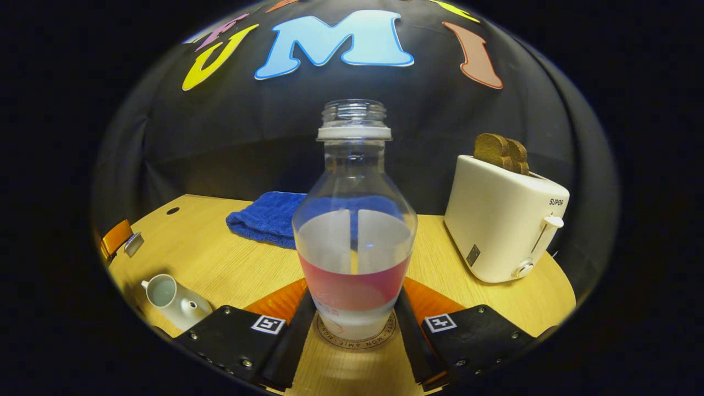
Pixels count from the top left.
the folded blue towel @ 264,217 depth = 269 mm
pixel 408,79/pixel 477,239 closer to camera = pixel 477,239
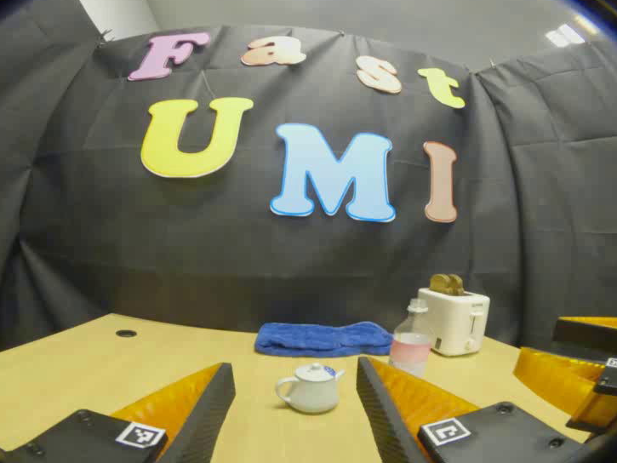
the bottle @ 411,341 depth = 360 mm
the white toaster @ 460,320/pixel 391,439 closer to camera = pixel 391,439
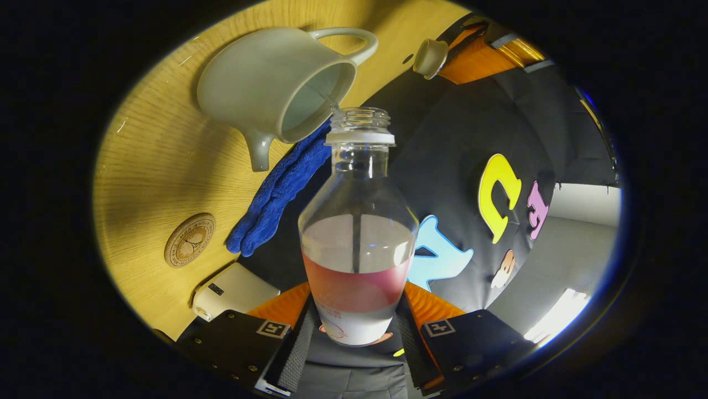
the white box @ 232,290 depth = 241 mm
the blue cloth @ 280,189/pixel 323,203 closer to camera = pixel 323,203
